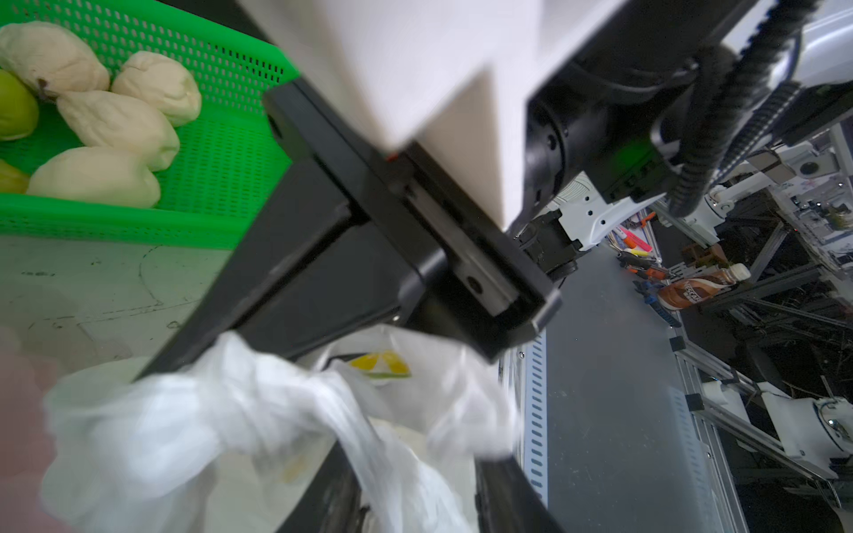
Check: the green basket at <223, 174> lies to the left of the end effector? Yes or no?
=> Yes
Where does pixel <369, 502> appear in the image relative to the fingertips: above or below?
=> Below
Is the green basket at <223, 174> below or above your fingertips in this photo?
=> Above
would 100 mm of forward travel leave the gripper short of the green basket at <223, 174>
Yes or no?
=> Yes
